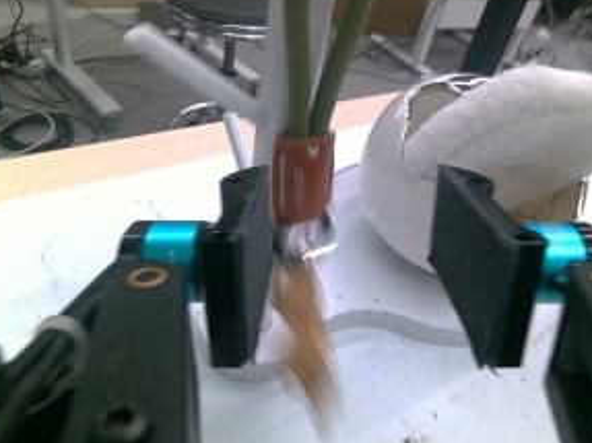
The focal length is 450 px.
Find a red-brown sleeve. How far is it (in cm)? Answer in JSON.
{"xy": [304, 174], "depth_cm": 13.9}
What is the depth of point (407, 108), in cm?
25.4
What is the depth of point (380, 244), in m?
0.299
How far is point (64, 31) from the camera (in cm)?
146.4
